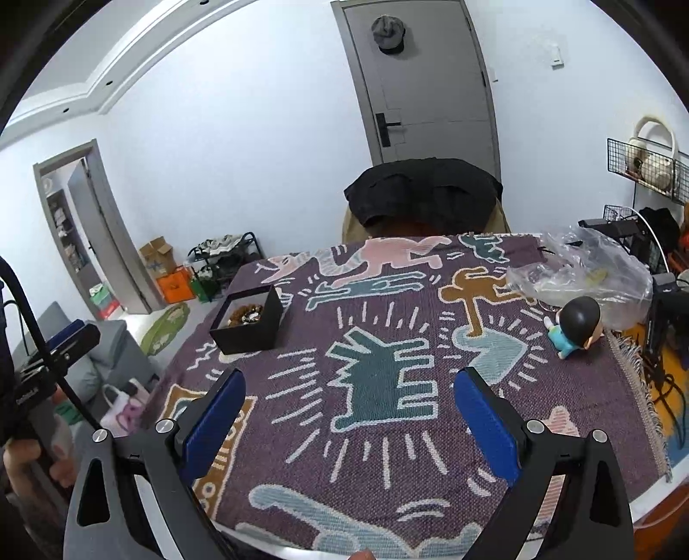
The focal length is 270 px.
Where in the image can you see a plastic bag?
(590, 269)

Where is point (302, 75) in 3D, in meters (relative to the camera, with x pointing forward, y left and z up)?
(1.282, 0.303, 1.460)

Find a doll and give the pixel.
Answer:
(575, 325)

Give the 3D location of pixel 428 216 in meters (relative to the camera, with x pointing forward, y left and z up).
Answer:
(0.756, -0.242, 0.245)

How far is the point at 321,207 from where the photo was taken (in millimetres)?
1860

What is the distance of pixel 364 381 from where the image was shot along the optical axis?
33.9cm

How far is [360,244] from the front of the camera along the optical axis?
0.630m

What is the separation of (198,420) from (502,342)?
0.373 m

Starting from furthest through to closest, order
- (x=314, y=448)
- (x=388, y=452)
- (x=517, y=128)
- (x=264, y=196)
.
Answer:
1. (x=264, y=196)
2. (x=517, y=128)
3. (x=314, y=448)
4. (x=388, y=452)

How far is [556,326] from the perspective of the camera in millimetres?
293

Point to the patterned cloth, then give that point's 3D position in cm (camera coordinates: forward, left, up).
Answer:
[388, 345], at (38.4, -5.8, -7.2)

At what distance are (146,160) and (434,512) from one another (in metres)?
2.840

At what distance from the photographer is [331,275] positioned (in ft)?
1.951

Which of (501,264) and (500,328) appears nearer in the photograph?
(500,328)

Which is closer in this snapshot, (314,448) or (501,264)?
(314,448)

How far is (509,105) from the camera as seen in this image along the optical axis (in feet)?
3.348

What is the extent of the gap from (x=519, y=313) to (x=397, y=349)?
0.209 meters

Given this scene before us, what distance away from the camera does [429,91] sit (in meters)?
1.262

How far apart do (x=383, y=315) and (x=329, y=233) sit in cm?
163.5

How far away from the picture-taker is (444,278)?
0.488 m
